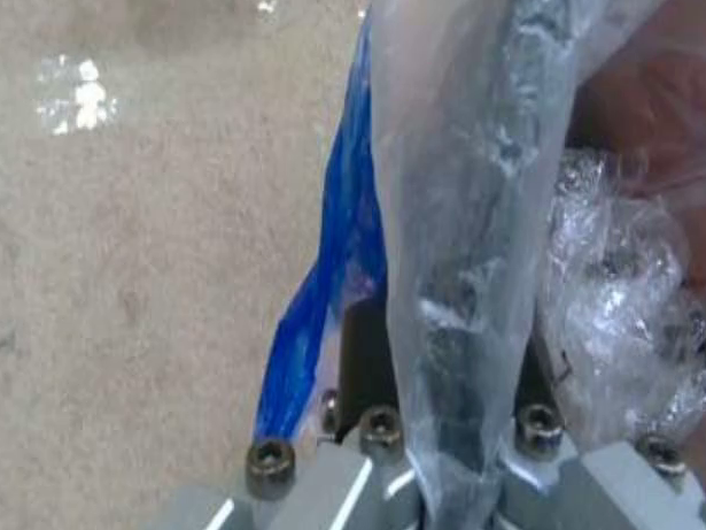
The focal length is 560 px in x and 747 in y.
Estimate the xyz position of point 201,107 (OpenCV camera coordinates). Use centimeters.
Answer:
(-11.9, -9.3, 44.7)

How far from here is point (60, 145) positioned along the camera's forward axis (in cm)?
42.7

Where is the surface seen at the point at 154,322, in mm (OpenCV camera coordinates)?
(-152, 33, 432)

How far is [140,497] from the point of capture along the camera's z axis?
422mm

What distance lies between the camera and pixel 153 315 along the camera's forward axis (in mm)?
432

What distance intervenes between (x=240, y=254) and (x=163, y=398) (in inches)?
4.00

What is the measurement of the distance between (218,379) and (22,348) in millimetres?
141

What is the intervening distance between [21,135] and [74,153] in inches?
1.48

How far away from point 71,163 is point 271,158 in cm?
15.0

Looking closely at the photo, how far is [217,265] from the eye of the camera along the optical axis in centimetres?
44.3

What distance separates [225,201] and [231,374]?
0.102 m

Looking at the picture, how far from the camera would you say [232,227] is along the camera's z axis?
0.446 meters

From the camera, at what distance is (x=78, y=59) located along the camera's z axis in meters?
0.434

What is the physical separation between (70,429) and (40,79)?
198 mm

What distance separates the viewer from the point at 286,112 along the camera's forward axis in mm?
458

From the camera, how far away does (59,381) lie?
41.6 centimetres

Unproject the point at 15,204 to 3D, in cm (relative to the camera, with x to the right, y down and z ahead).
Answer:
(-24.9, -3.4, 41.9)

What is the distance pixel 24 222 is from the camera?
0.419 m
